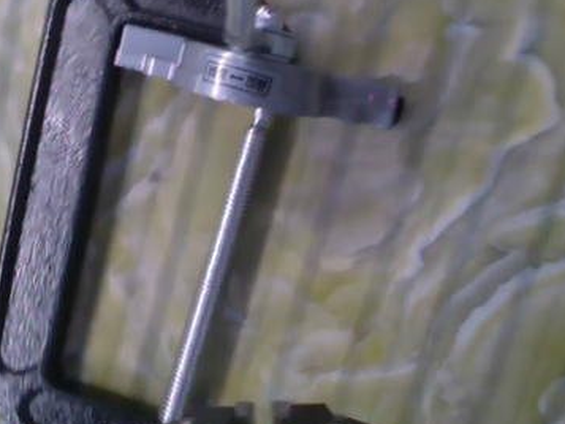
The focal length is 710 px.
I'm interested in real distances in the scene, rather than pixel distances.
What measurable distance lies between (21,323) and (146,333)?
0.231 feet

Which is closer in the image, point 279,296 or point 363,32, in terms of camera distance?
point 363,32

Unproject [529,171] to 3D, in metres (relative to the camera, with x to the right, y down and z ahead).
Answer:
(0.133, -0.022, 0.388)

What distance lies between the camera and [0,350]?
412 millimetres

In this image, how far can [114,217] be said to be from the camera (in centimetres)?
40.8

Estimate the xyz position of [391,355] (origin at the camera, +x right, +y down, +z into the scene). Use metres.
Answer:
(0.063, 0.082, 0.410)

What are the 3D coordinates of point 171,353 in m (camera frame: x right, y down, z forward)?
(-0.065, 0.083, 0.419)

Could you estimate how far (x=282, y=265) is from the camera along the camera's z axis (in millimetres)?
406

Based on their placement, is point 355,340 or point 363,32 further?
point 355,340

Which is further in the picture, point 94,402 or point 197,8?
point 94,402

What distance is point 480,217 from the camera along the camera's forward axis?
1.292ft

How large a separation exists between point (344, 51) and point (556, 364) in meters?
0.211

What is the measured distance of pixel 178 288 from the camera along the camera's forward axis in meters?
0.412

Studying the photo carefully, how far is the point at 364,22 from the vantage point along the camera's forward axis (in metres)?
0.383

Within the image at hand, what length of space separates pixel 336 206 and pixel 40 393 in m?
0.201

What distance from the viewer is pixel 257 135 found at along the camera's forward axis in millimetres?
381

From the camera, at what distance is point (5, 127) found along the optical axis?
0.404 metres

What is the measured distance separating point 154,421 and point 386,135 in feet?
0.695

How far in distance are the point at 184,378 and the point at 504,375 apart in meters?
0.182

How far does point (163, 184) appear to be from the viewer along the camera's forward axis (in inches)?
15.90

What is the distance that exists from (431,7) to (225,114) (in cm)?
12.4
